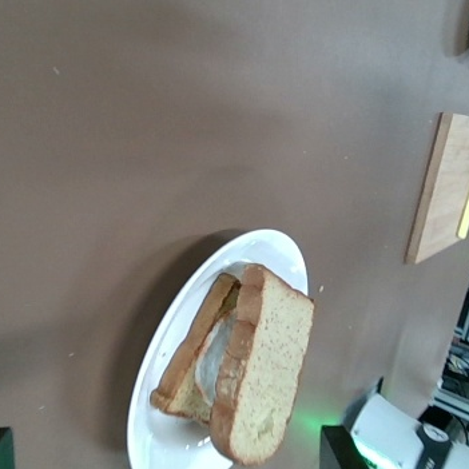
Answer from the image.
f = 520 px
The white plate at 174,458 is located 259 mm from the end effector's fingertips.
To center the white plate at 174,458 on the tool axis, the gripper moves 11 mm left and 127 mm down.
